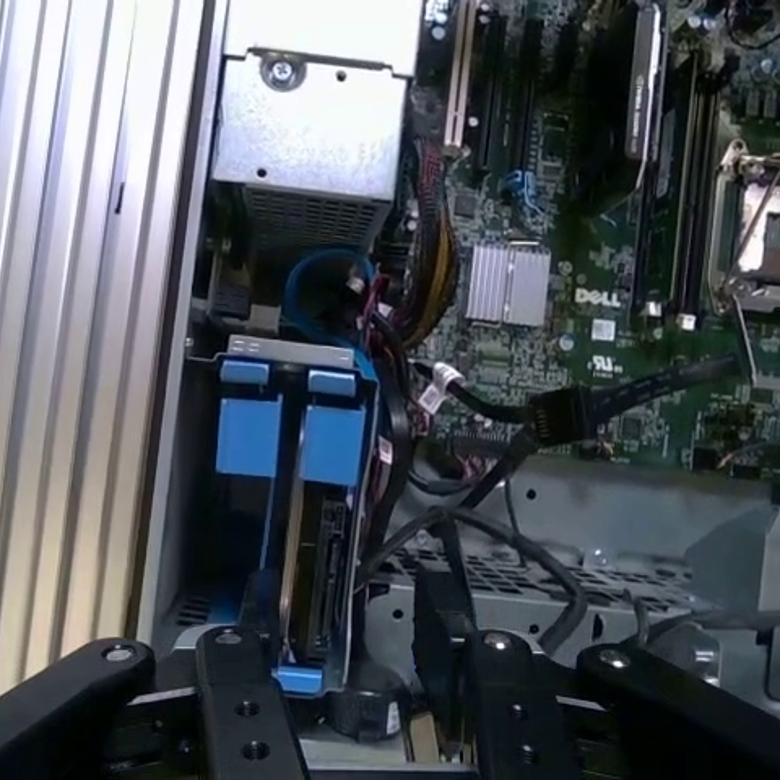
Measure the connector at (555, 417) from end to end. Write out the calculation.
Actual size ≈ 1.7 cm
Edge pixels: (531, 422), (592, 410)
Size in pixels = sqrt((592 - 531)^2 + (422 - 410)^2) = 62 px
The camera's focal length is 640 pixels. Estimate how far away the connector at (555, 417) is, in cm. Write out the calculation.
Distance from the camera = focal length * actual size / size in pixels = 640 * 1.7 / 62 = 17.5 cm
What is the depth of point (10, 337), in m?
0.375
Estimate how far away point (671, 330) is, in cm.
36.1
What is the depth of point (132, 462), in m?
0.377
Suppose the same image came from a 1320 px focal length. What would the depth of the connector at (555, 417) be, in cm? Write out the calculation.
Distance from the camera = focal length * actual size / size in pixels = 1320 * 1.7 / 62 = 36.2 cm
